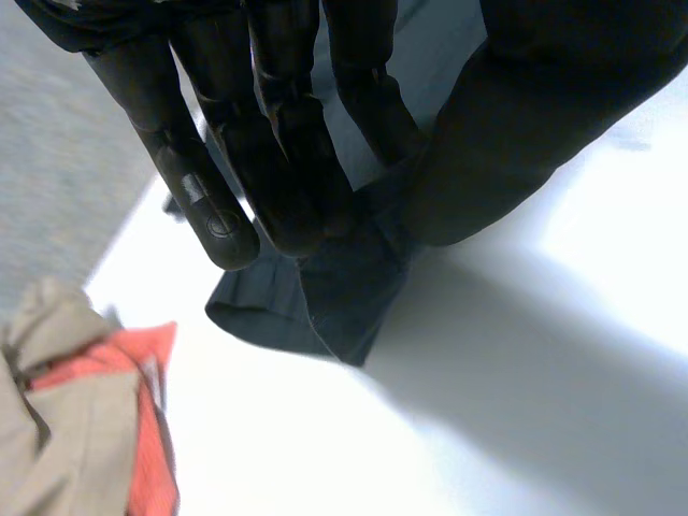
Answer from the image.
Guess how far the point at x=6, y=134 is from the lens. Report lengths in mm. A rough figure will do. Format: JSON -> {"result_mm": 576}
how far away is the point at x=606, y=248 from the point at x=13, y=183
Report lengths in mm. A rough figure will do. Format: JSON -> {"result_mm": 721}
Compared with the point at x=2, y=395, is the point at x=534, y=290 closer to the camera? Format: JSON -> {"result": true}
